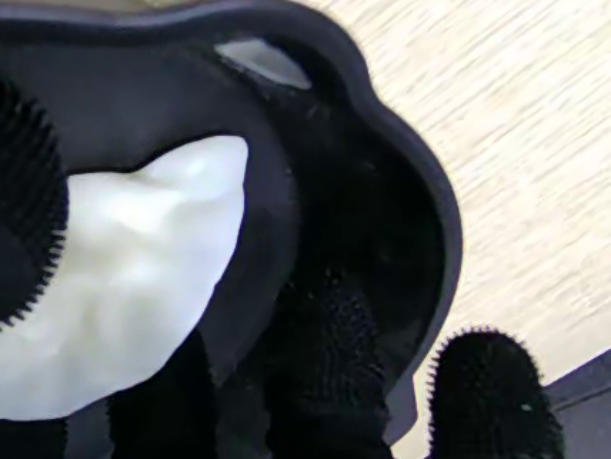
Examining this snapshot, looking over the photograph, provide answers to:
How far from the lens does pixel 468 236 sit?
0.789 ft

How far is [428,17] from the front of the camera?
151 mm

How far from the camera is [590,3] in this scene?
0.574 ft

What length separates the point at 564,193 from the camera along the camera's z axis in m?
0.249

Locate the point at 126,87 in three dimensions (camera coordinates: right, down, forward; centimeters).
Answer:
(-2.6, -2.1, 11.2)

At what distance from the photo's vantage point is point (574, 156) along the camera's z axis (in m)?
0.230

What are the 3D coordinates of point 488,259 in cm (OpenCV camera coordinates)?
(5.3, 1.0, 26.1)

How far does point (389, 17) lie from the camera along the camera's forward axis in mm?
144

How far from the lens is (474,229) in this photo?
23.6 cm

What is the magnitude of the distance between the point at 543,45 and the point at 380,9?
0.168 ft

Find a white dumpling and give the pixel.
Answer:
(107, 299)

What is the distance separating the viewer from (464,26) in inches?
6.22
